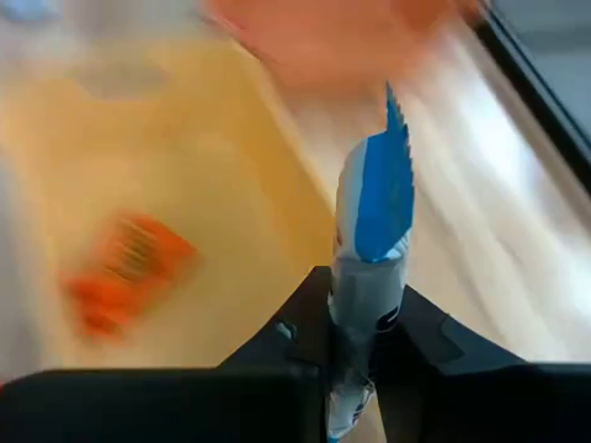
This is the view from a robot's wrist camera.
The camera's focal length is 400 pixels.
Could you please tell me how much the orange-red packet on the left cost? Can't tell from the photo
Give me the range from the camera to the blue-and-white candy bar at (373, 211). No need to be exact. The blue-and-white candy bar at (373, 211) has a depth from the camera of 0.07 m.
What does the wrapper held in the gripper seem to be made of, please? Thin plastic film
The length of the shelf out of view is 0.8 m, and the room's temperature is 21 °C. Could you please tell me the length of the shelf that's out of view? The shelf that's out of view is 0.8 m long.
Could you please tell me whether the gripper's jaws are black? Yes, the gripper's jaws are black.
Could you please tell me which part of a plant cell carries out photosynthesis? The chloroplast
Work out how far the blue-and-white candy bar at (373, 211) is from point (511, 209). No need to be exact. The Euclidean distance from the blue-and-white candy bar at (373, 211) to point (511, 209) measures 0.27 m.
what is distance between point (81, 281) and point (251, 150)
No need to be exact. The segment joining point (81, 281) and point (251, 150) has a length of 0.13 m.
